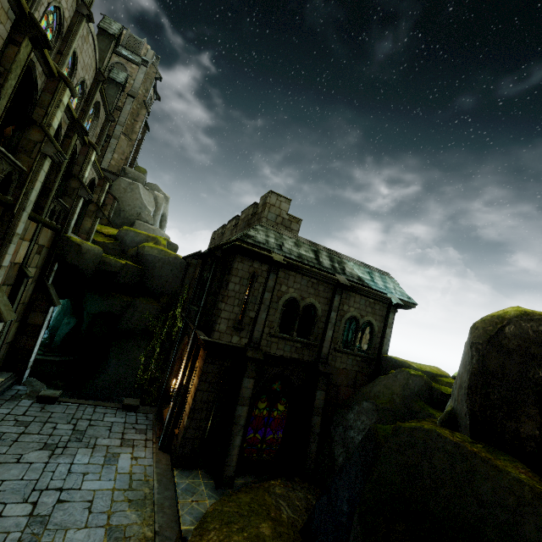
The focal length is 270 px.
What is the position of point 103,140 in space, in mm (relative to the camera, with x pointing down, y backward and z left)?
(-13225, -27391, 16905)

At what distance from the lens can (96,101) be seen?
24438mm

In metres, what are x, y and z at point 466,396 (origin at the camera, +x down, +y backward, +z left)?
(2.95, -6.36, -4.58)

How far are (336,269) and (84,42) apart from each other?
22.9m

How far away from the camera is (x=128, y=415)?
14.6 meters

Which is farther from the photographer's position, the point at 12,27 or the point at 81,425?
the point at 81,425

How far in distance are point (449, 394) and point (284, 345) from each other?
714cm

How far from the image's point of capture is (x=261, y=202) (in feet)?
49.5

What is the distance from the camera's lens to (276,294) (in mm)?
12586

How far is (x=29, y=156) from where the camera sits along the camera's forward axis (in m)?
10.4

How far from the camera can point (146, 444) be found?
41.2ft

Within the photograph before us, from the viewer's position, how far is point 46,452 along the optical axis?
1034 centimetres

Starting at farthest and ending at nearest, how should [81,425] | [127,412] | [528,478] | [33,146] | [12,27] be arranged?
[127,412]
[81,425]
[33,146]
[12,27]
[528,478]

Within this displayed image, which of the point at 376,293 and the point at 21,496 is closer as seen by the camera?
the point at 21,496

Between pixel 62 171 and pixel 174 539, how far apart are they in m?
16.2

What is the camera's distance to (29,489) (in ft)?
28.2

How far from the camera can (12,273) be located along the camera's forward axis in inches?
482

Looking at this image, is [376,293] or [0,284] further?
[376,293]

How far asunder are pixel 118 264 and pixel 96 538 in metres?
15.9

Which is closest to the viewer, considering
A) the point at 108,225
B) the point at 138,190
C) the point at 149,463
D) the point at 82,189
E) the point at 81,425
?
the point at 149,463

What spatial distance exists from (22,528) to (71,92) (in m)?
15.2

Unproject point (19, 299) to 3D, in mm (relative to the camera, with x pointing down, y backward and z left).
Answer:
(1371, -13094, 12132)

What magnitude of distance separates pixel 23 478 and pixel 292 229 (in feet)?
46.8
